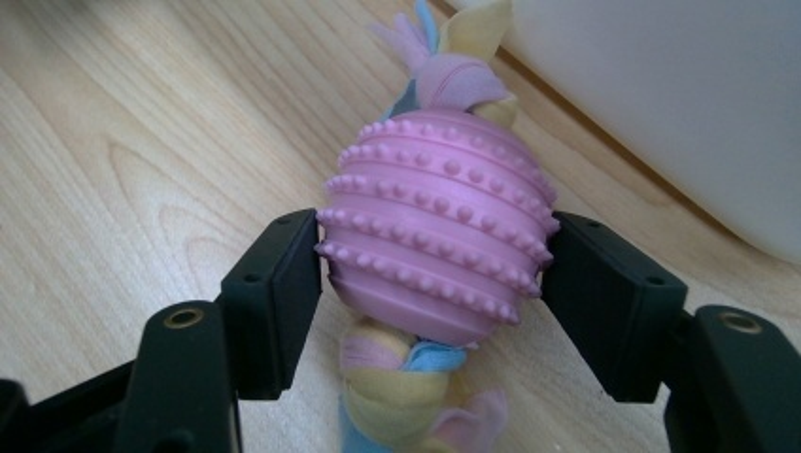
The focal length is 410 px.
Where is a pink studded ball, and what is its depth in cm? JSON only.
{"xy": [437, 221], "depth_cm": 7.0}
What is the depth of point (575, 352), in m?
0.12
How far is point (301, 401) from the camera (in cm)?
12.1
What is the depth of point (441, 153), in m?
0.07
